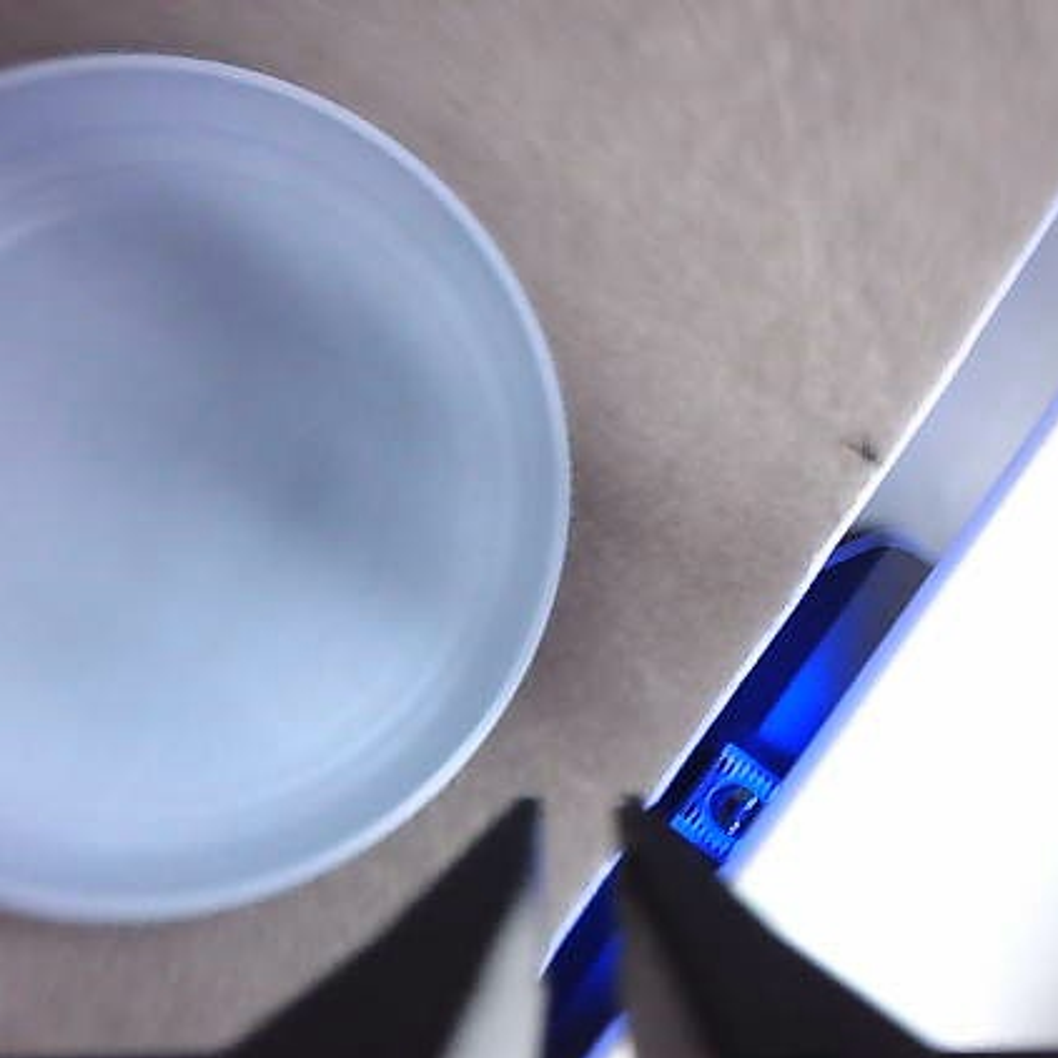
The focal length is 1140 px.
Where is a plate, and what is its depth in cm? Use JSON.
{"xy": [166, 465], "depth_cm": 27.6}
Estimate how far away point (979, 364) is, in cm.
28.6
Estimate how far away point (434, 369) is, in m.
0.277
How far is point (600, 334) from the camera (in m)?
0.285
